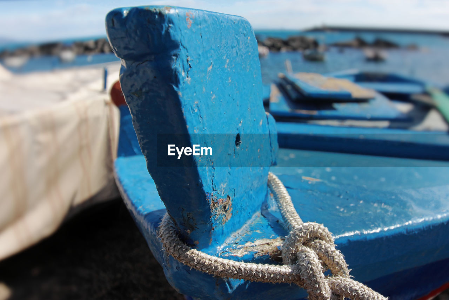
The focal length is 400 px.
Does the white rope at (295,257) sit beyond the 80 cm mark from the camera?
no
Could you estimate how far the spot at (349,202) is from the camera? I need it in cm.
around 61.5 cm
What's the straight distance from the white rope at (295,257) over to the spot at (193,68)? I need it in cm.
around 24.9 cm
What distance is the spot at (193,68) from the camera at? I need it in cm.
around 39.7 cm
Work out how far the spot at (148,133) is from the spot at (222,114). I need it in cm.
around 9.3 cm
